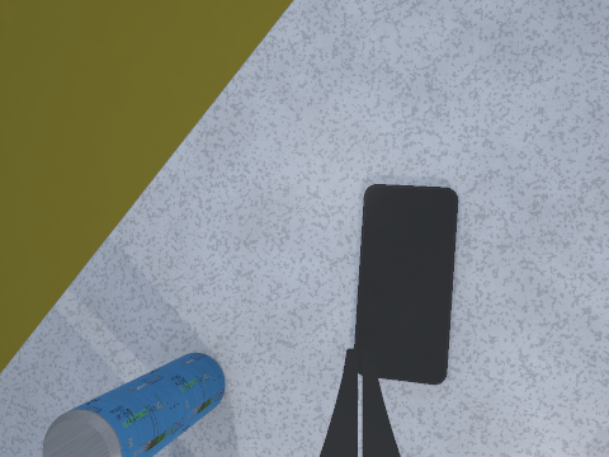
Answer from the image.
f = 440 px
<question>how much up/down does the arm need to go, in the gripper frame, to face the can straight on
In mm, please. Number only. Count down as positive.</question>
<answer>+154</answer>
<question>How much more must the gripper move forward for its fingers to be level with the can? In mm, please. Number only.</question>
<answer>106</answer>
<question>Fingertip proximity: the surface at (80,288) or the surface at (364,174)?</question>
<answer>surface at (364,174)</answer>
<question>how far is the phone in front of gripper along the direction its pointing
In mm, please. Number only.</question>
<answer>202</answer>
<question>How much higher or lower than the tool line is the surface at (135,400), as seen by the wrist camera? In mm, please. Number only. Use signs: + is down.</question>
<answer>+151</answer>
<question>Along the gripper's pointing direction, how far is the fingertip plane from the surface at (135,400)? In mm, please. Number only.</question>
<answer>112</answer>
